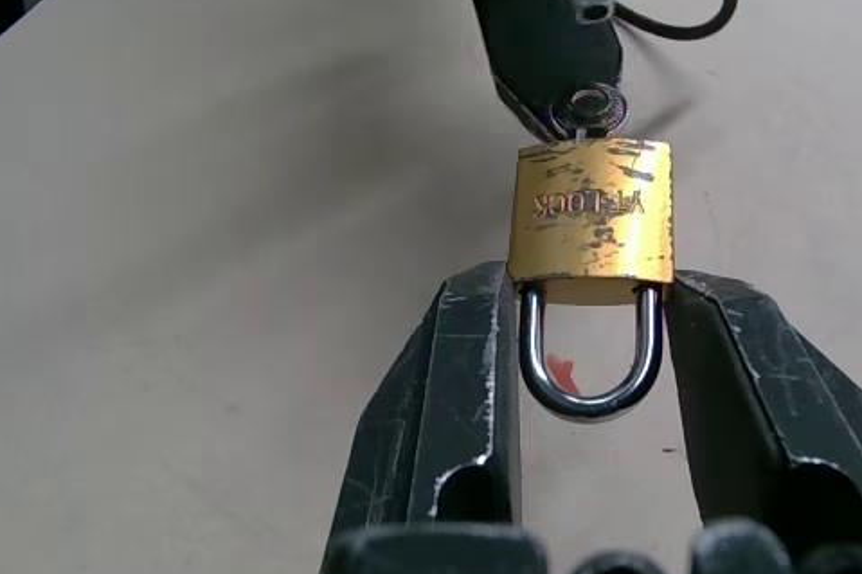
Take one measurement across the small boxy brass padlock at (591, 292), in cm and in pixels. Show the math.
Actual size ≈ 4.3 cm
Endpoints: (588, 139), (594, 418)
Size in the image = √((594 − 588)² + (418 − 139)²) = 279 px
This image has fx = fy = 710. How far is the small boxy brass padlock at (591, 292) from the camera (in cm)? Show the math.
Distance from the camera = focal length × actual size ÷ size in the image = 710 × 4.3 ÷ 279 = 10.9 cm
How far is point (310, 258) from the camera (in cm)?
18.9
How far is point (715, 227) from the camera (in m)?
0.25
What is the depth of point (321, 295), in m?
0.18
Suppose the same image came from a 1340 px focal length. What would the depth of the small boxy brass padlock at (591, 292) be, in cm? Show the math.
Distance from the camera = focal length × actual size ÷ size in the image = 1340 × 4.3 ÷ 279 = 20.7 cm
